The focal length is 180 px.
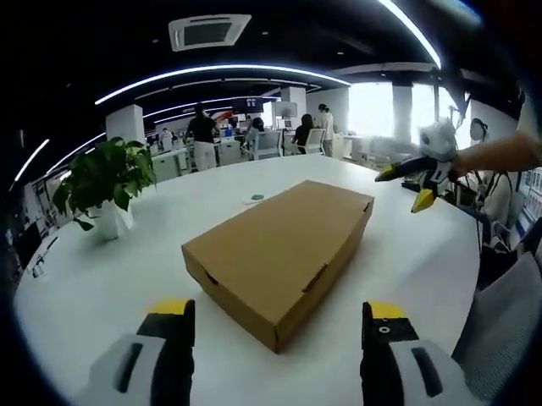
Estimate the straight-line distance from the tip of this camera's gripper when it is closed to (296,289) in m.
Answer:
0.03

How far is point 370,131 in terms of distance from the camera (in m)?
3.76

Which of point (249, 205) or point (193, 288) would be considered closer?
point (193, 288)

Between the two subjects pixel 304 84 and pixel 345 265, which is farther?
pixel 304 84

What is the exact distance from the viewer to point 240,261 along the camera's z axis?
0.18 metres

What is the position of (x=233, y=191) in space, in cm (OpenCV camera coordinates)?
(-16.4, -10.4, 61.2)

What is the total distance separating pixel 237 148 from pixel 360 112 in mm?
3488

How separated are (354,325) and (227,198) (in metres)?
0.51

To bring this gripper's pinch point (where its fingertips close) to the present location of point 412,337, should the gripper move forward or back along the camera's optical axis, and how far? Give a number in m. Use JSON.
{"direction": "back", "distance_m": 0.067}

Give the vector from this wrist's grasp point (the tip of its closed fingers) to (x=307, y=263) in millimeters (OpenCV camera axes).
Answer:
(30, -8, 47)

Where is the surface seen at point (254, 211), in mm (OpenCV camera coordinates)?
(-38, -15, 268)

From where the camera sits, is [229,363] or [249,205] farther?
[249,205]

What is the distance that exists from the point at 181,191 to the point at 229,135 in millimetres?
4966

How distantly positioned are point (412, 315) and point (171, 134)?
5.99 metres

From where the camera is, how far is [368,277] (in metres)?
0.26

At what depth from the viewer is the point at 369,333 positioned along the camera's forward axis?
0.07 meters

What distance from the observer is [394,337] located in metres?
0.06

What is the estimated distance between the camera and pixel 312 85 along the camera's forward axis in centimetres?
447.0

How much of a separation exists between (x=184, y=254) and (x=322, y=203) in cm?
22.1

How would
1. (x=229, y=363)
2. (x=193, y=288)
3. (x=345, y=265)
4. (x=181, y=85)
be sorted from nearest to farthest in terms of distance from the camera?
1. (x=229, y=363)
2. (x=193, y=288)
3. (x=345, y=265)
4. (x=181, y=85)

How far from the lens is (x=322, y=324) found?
0.646ft

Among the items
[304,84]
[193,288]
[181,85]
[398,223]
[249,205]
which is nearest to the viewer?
[193,288]

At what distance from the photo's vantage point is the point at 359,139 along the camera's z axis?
12.306ft

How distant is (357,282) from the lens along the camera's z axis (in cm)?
25.2

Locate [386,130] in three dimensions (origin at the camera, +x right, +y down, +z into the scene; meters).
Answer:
(2.621, -2.213, 3.388)

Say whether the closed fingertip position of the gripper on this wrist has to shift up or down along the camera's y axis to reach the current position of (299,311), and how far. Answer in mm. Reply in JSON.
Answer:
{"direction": "down", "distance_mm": 35}

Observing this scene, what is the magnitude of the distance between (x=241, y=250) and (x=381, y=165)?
297.5cm
